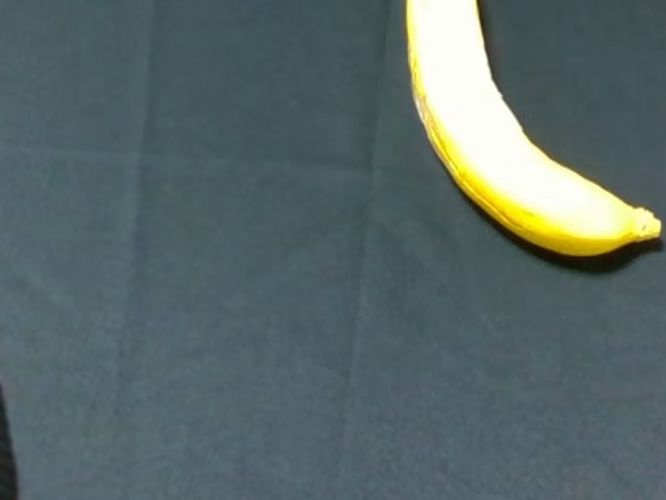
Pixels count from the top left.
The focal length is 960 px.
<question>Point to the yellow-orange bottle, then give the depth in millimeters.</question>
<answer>can't see any yellow-orange bottle</answer>
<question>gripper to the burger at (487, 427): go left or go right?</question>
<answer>burger not found</answer>
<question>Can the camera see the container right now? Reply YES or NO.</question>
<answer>NO</answer>
